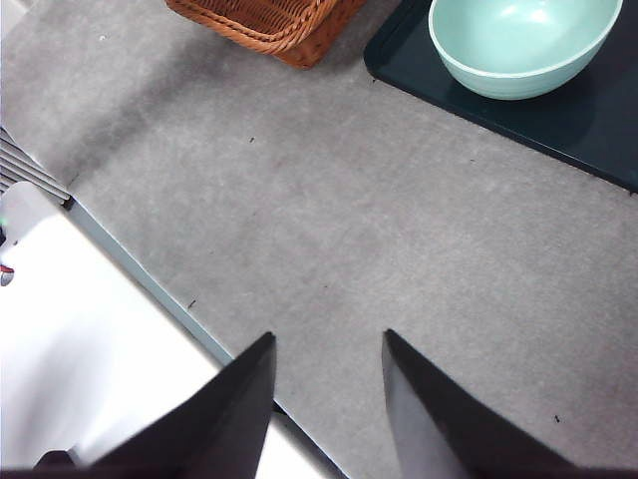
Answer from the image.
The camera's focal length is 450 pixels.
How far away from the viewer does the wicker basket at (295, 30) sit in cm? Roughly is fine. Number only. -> 36
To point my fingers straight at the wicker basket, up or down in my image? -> up
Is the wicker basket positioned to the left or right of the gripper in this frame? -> left
